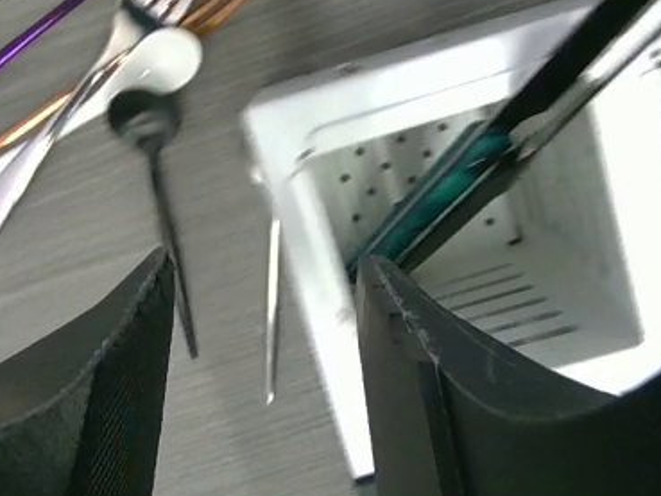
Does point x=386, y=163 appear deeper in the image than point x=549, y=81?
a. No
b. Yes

b

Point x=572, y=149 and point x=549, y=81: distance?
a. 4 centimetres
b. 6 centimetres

a

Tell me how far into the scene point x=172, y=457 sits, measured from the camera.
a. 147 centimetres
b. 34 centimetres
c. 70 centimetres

b

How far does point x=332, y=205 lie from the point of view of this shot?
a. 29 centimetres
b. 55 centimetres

a

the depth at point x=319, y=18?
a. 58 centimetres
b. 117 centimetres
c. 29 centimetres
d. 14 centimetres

c

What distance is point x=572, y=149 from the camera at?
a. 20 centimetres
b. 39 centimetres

a

